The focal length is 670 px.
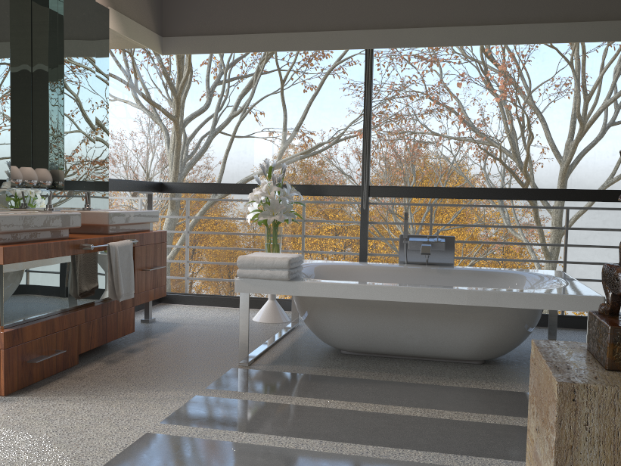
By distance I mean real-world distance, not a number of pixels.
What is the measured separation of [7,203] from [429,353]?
2.61 meters

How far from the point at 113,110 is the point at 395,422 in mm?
5147

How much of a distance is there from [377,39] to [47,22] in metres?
2.51

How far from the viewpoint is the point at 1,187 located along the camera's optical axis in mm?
3720

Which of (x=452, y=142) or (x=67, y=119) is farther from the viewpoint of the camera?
(x=452, y=142)

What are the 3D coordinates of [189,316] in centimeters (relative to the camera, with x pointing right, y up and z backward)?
(-97, -67, -534)

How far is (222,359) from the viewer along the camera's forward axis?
395 centimetres

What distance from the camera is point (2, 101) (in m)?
3.72

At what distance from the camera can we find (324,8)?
5523mm

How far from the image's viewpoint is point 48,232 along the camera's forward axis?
3.60m

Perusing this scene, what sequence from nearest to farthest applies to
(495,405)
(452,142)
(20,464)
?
(20,464) < (495,405) < (452,142)

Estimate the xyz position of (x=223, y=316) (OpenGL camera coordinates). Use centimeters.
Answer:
(-70, -68, -539)

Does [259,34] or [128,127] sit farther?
[128,127]

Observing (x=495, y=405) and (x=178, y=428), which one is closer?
(x=178, y=428)

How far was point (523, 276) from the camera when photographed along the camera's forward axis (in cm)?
451

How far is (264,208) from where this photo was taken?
509cm

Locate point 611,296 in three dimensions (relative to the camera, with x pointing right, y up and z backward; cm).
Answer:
(52, -11, -117)

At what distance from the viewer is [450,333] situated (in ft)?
12.6

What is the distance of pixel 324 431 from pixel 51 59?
119 inches

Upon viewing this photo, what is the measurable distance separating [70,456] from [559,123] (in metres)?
6.01

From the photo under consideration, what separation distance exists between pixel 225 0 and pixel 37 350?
353cm

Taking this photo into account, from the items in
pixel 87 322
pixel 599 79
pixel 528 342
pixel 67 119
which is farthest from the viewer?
pixel 599 79

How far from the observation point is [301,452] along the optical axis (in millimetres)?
2530
